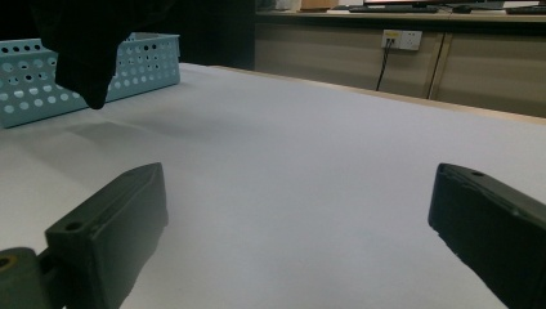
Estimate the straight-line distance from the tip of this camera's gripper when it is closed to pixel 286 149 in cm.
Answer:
17.5

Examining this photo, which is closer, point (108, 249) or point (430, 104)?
point (108, 249)

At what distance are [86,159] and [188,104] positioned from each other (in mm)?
170

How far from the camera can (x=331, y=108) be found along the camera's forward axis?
15.44 inches

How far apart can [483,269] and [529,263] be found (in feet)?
0.037

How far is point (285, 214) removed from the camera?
7.94 inches

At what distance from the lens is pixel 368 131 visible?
0.323 metres

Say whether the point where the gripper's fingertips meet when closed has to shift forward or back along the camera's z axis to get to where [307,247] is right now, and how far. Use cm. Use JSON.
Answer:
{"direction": "forward", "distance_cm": 6.3}

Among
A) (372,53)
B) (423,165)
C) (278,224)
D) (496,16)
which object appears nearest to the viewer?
(278,224)

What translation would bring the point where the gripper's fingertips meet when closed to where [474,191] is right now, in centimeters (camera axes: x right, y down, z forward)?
(4.2, 0.3, -4.2)

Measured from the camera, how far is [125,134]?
323 mm

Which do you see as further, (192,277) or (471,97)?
(471,97)

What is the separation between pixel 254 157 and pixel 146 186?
196 mm

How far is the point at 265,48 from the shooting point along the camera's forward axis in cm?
172.7

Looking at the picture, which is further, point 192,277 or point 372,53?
point 372,53

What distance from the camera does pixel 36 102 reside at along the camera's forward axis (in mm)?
354

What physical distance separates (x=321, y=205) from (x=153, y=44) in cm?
40.2

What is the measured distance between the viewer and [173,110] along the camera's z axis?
1.294ft

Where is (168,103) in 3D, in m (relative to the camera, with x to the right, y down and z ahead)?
(-0.156, -0.075, 0.417)

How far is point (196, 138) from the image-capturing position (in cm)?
31.3

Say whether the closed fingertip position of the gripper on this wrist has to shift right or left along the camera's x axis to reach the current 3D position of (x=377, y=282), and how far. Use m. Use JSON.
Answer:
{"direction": "right", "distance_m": 0.049}

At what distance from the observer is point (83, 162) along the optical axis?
266 millimetres

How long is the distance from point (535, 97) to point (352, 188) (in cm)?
140.8

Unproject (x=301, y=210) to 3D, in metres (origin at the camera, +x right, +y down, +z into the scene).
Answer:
(0.022, 0.041, 0.205)

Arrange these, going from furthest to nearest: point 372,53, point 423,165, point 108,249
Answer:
1. point 372,53
2. point 423,165
3. point 108,249

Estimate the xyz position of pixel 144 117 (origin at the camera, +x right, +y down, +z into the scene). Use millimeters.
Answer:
(-169, -48, 369)

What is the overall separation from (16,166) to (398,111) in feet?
1.429
